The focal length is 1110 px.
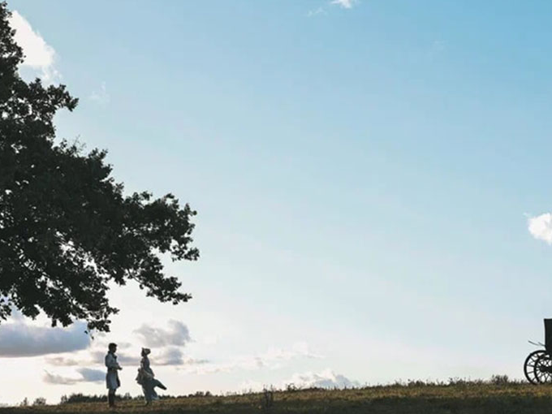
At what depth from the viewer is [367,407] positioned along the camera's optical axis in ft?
107

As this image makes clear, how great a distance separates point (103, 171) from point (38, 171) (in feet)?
8.86

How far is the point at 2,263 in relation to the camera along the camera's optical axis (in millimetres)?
38499

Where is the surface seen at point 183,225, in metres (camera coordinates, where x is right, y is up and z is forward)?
(-3.53, -0.69, 42.11)

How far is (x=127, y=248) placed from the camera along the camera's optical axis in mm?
39736

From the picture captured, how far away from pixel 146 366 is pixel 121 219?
5413 millimetres

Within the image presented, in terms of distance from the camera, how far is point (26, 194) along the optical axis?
122 feet

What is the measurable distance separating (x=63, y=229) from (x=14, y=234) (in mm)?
2748

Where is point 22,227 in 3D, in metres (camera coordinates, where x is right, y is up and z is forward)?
(-8.97, -0.74, 39.03)

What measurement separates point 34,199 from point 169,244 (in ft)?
20.9

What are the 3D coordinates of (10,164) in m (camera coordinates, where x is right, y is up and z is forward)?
(-8.89, 1.42, 36.92)

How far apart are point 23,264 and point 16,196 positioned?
3.07 m

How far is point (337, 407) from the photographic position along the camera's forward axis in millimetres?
32721

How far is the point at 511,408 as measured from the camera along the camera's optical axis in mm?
29238

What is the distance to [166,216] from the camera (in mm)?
41781

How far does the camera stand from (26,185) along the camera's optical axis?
3807cm

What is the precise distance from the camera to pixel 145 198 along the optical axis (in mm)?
41955

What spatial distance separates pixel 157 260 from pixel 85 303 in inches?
124
